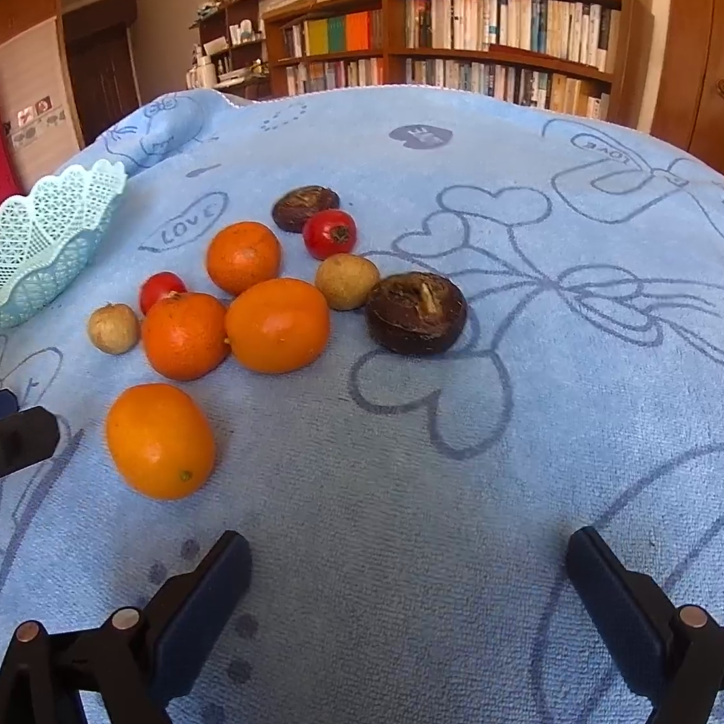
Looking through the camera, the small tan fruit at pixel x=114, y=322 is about 15.3 cm away.
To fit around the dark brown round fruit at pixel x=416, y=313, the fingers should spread 3.9 cm.
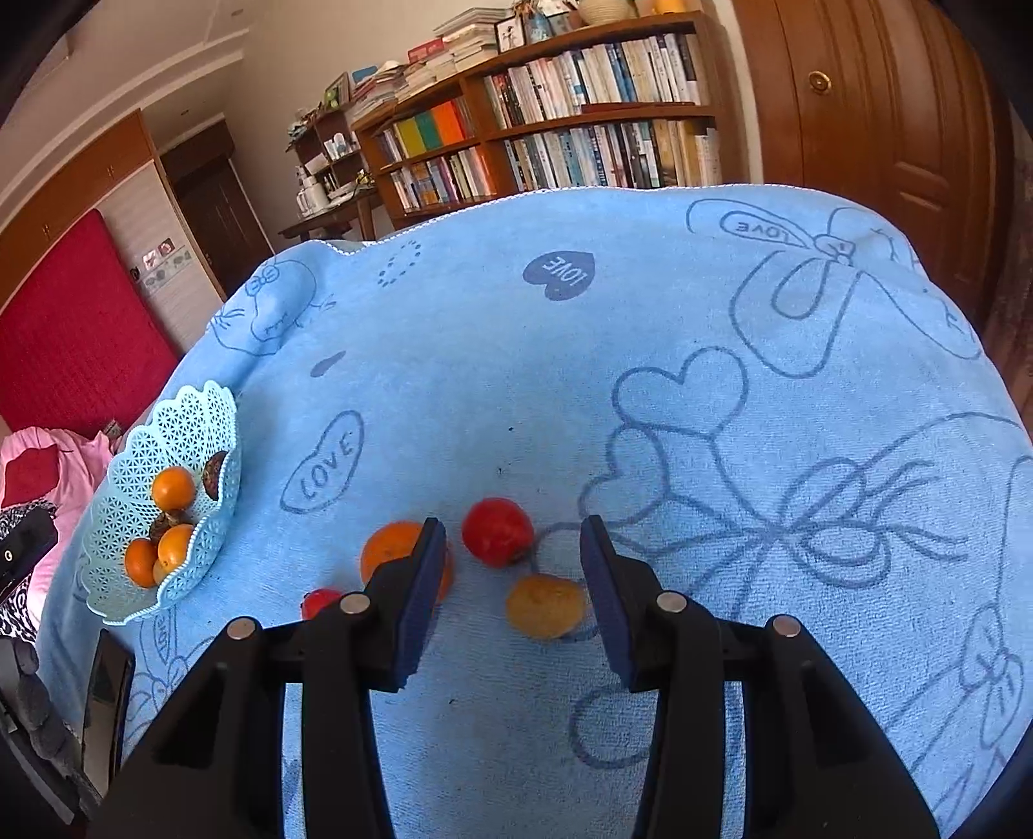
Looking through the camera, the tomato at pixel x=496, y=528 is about 15.4 cm away.
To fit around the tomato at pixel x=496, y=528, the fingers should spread 2.8 cm.
